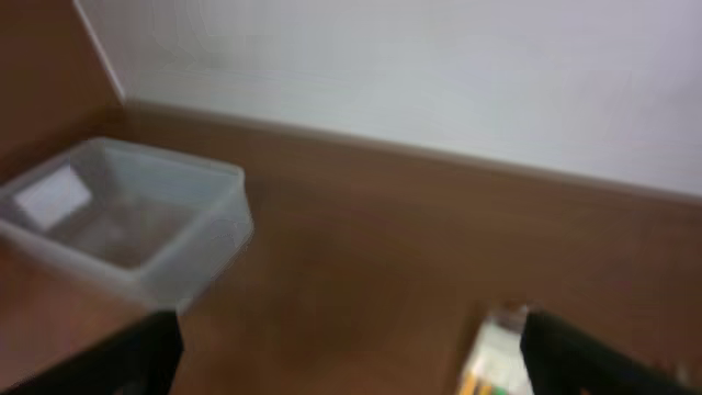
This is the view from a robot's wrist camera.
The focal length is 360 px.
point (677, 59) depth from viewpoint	41.5 cm
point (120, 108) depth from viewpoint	93.2 cm
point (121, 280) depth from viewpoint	35.7 cm
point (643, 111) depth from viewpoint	46.0 cm
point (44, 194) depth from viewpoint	52.1 cm
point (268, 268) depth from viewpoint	46.3 cm
